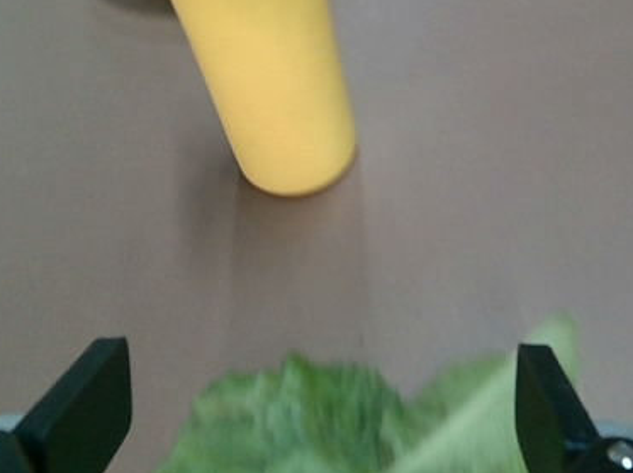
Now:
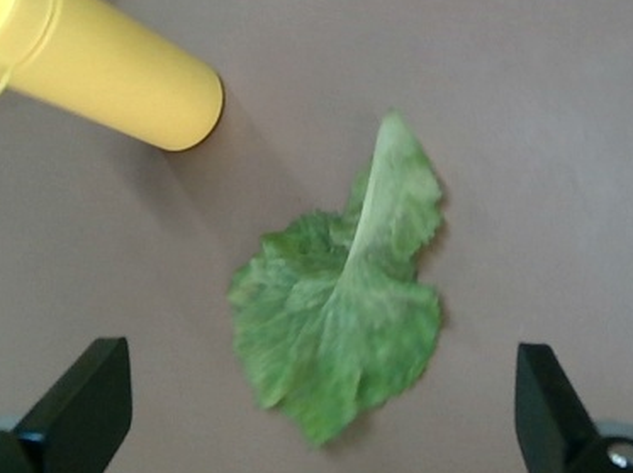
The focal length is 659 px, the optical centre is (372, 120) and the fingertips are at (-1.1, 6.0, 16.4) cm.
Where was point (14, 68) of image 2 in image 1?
out of view
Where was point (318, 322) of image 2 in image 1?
out of view
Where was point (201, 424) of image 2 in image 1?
out of view
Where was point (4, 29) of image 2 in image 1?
out of view
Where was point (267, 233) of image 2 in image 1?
[299, 355]
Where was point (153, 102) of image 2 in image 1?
[283, 113]
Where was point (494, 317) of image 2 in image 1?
out of view
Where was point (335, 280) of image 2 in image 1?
out of view
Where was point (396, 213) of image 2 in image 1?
[491, 454]
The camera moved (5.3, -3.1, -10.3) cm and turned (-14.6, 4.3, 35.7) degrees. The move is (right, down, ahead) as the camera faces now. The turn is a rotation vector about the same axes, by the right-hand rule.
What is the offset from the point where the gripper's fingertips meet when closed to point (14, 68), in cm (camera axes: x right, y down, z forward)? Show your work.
In image 1: out of view, so can't triangulate
Estimated depth ~ 30.7 cm
Right of the camera = (x - centre x) * depth / focal length = (14 - 372) * 30.7 / 659 = -16.7 cm
Down from the camera = (y - centre y) * depth / focal length = (68 - 120) * 30.7 / 659 = -2.4 cm
Offset = (right, down, depth) - fingertips = (-16.7, -2.4, 30.7) - (-1.1, 6.0, 16.4) = (-15.6, -8.4, 14.3) cm
Is that point where the fingertips would close? no
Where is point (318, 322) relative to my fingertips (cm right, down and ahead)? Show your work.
In image 1: out of view, so can't triangulate
Estimated depth ~ 35.0 cm
Right of the camera = (x - centre x) * depth / focal length = (318 - 372) * 35.0 / 659 = -2.9 cm
Down from the camera = (y - centre y) * depth / focal length = (322 - 120) * 35.0 / 659 = 10.7 cm
Offset = (right, down, depth) - fingertips = (-2.9, 10.7, 35.0) - (-1.1, 6.0, 16.4) = (-1.8, 4.7, 18.6) cm
Is that point where the fingertips would close? no
